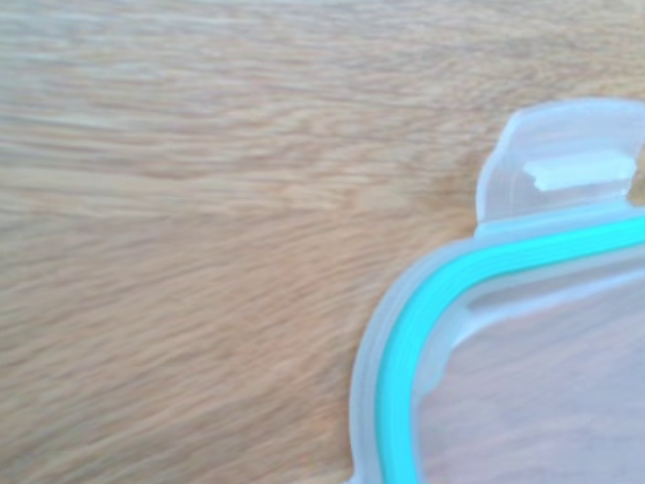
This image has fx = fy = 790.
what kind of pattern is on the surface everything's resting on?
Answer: Wood grain
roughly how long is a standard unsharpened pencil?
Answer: About 19 cm
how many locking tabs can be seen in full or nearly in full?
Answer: There is one, at the upper right.
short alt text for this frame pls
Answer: Clear plastic lid on a wooden surface
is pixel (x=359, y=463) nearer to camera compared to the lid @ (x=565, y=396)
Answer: Yes
